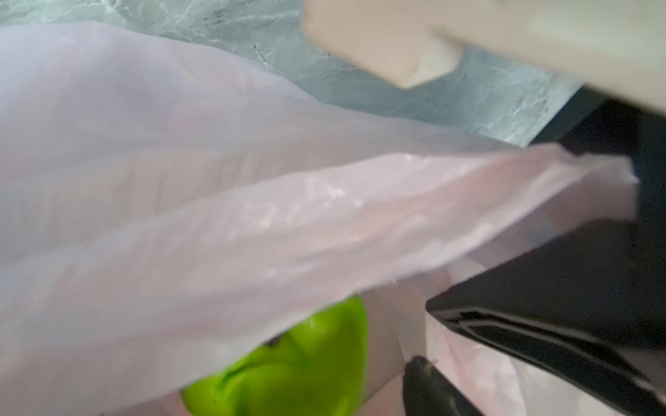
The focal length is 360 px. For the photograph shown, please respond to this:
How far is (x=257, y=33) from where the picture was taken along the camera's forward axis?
0.661 ft

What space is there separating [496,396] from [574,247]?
12.7 centimetres

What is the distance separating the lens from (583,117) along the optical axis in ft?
0.346

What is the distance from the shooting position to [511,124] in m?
0.227

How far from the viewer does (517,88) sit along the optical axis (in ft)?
0.768

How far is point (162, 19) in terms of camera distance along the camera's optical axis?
0.619ft

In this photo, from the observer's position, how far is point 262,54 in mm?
200

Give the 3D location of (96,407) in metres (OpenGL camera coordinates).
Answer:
(-0.057, -0.045, -0.080)

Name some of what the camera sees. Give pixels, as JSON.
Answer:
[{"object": "bag", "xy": [559, 187]}, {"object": "round green fruit", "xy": [283, 392]}]

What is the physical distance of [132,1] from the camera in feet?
0.611

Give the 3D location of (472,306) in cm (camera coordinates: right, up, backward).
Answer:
(3.7, -2.5, -11.2)

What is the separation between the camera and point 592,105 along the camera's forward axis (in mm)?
104
